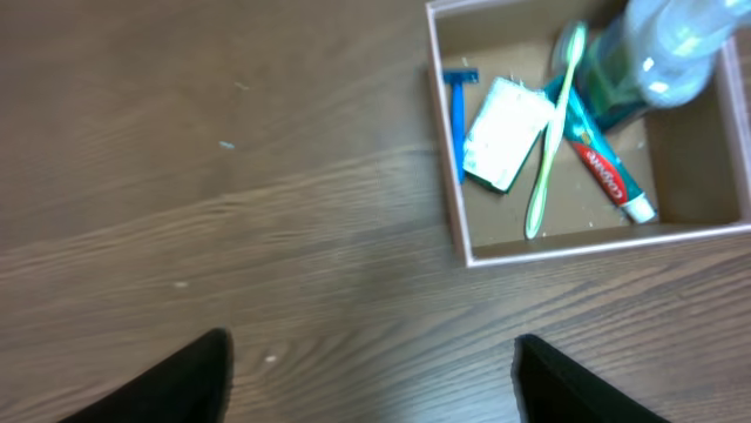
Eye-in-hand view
You point straight at the blue plastic T-shaped razor at (458, 76) after moving 7.6 centimeters right and 2.9 centimeters up.
Before approaching the bottle at (648, 62), the arm must first move 17.5 centimeters right and 5.2 centimeters up.
The gap between the jaw tips and the teal toothpaste tube at (582, 134) is about 31.4 centimeters.
To line up with the container at (682, 148), the gripper must shift right.
The remaining forward travel before the fingers are even with the bottle at (648, 62) is 19.0 centimeters.
Looking down the gripper's axis, the fingertips are behind the blue plastic T-shaped razor at (458, 76) by 30.7 centimeters.
